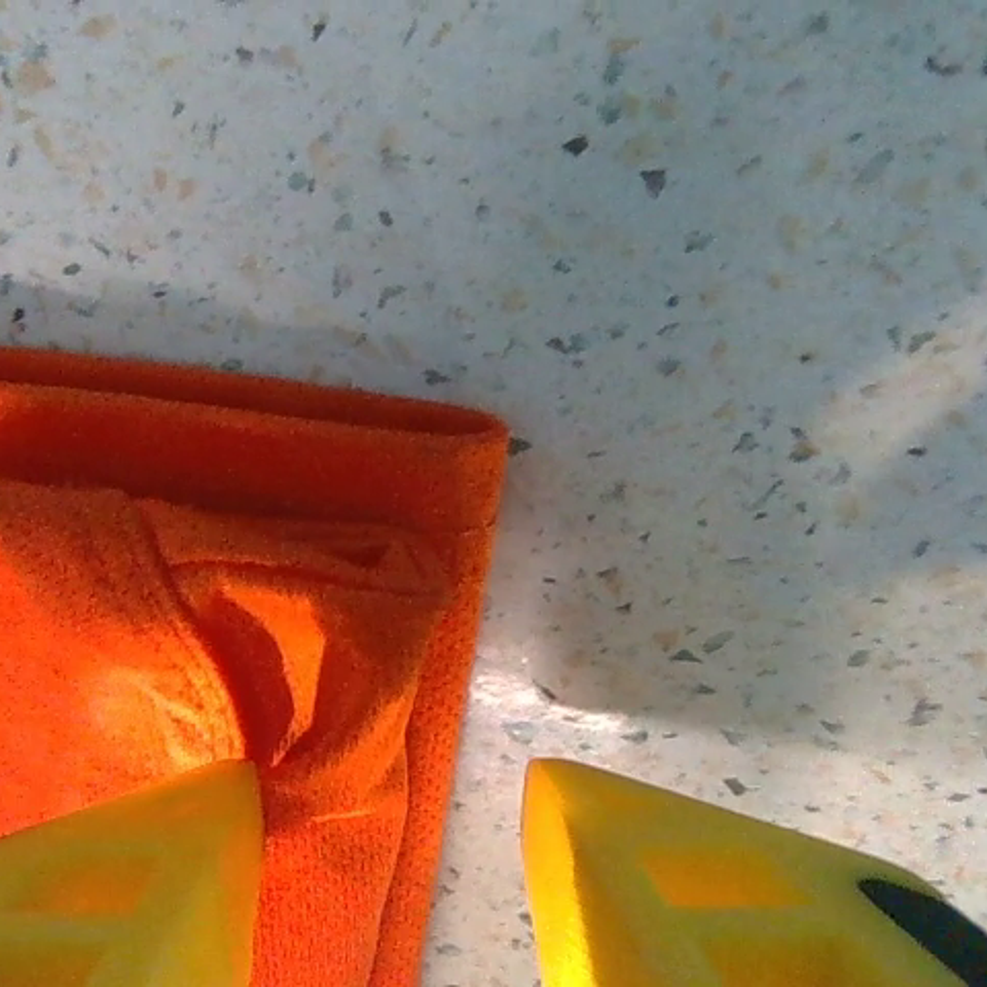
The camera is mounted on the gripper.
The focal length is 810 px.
<question>How far forward along the approach axis does the folded fabric at [27, 597] sit relative to the gripper's fingertips? Answer in centimetres.</question>
<answer>1.9</answer>
<question>how far should the hand go to the side and up or down to be in front of the folded fabric at [27, 597]
Answer in centimetres.</question>
<answer>4.7 to the left, 1.6 up</answer>
